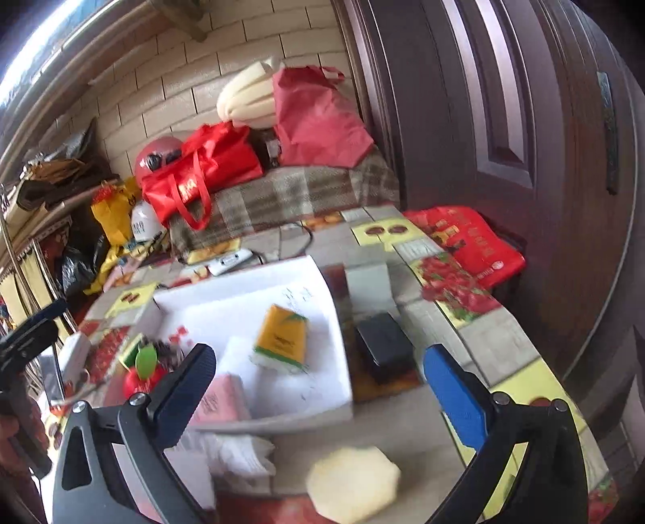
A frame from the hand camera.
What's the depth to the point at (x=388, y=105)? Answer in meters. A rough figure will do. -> 0.59 meters
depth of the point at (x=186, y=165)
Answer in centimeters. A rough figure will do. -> 62 centimeters
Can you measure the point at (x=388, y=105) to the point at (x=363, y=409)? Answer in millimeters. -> 754 millimeters
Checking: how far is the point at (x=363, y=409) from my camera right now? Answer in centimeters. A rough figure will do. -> 21 centimeters
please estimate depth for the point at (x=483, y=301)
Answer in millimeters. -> 260 millimeters
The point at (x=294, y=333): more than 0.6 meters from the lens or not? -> Nope
